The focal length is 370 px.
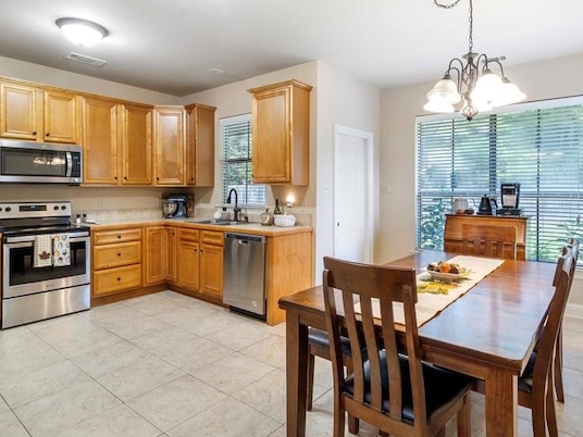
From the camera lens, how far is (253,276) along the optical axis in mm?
3717

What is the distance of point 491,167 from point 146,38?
155 inches

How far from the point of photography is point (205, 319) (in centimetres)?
382

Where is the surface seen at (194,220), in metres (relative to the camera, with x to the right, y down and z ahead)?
(-1.30, 0.02, 5.03)

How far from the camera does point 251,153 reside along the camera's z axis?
4538 millimetres

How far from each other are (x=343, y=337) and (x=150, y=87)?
178 inches

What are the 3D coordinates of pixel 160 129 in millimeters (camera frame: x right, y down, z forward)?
(-1703, -1159, 4850)

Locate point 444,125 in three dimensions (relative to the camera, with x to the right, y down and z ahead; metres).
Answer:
(1.93, -1.17, 4.60)

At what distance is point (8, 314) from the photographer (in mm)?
3541

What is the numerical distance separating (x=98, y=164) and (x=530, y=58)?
489 centimetres

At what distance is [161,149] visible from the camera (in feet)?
15.9

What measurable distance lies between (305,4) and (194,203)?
3419mm

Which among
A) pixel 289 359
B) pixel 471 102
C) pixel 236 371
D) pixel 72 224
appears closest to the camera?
pixel 289 359

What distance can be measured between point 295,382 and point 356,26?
2.81 meters

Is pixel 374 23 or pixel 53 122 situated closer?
pixel 374 23

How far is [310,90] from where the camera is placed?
3977 mm

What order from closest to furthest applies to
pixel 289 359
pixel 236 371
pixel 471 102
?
pixel 289 359 < pixel 471 102 < pixel 236 371

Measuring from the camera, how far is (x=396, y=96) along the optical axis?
16.0ft

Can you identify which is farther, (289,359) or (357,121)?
(357,121)

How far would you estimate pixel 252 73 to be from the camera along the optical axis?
4420mm

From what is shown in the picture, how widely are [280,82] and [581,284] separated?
3.80m

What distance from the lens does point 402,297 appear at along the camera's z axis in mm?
1317
